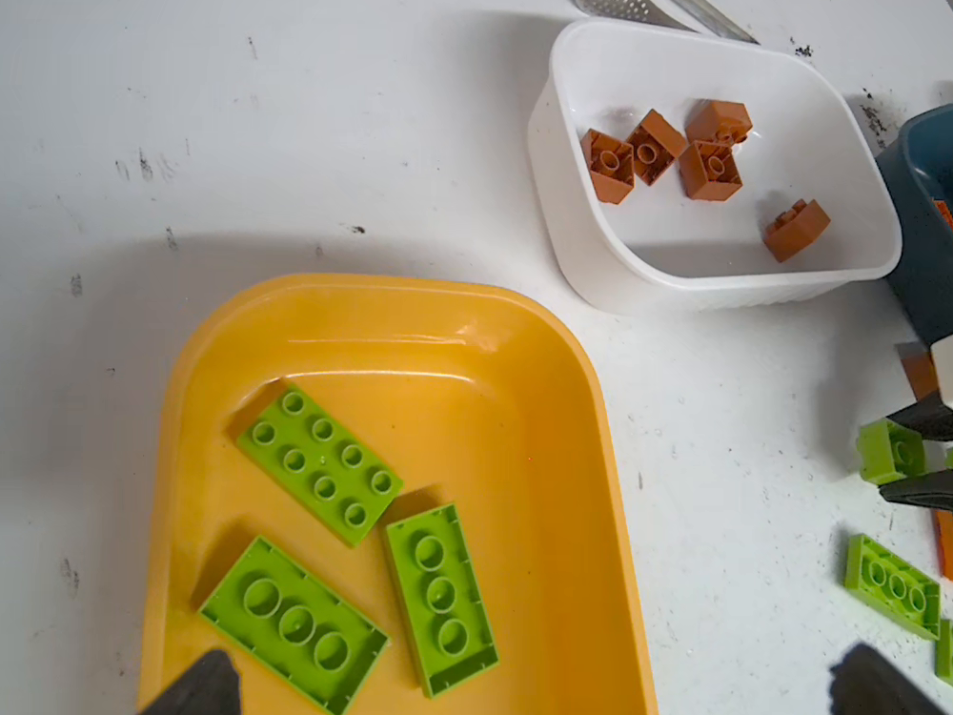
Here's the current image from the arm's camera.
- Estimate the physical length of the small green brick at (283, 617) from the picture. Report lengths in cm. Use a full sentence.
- Physically, the small green brick at (283, 617) is about 6.3 cm in length.
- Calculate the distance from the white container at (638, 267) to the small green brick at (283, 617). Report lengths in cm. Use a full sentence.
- Going straight from the white container at (638, 267) to the small green brick at (283, 617) covers 20.4 cm.
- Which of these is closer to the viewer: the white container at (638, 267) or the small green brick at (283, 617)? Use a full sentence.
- Looking at the white container at (638, 267) and the small green brick at (283, 617), the camera sits closer to the small green brick.
